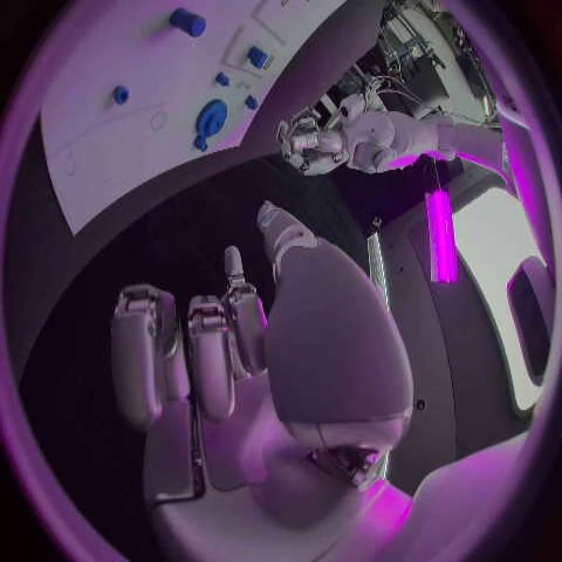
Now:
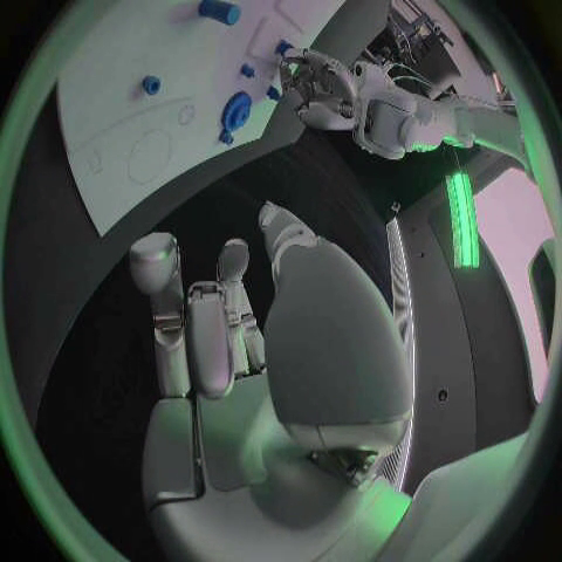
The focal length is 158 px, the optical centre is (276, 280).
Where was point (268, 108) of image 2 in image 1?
[246, 116]
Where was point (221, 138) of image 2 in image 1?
[196, 144]
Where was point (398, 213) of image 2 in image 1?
[379, 228]
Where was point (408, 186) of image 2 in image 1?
[389, 202]
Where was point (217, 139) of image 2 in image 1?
[191, 145]
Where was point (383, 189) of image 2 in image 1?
[365, 204]
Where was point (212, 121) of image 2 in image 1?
[186, 127]
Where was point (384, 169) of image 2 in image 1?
[366, 183]
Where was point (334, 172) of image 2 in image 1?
[317, 185]
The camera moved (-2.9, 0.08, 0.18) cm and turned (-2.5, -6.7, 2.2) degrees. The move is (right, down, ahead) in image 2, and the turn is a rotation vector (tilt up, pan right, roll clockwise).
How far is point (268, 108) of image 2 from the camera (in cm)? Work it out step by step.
In image 1: (246, 116)
Lens distortion: too large to triangulate
Estimated depth ≈ 27.7 cm
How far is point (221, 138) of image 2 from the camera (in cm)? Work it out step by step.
In image 1: (196, 144)
Lens distortion: too large to triangulate
Estimated depth ≈ 22.9 cm
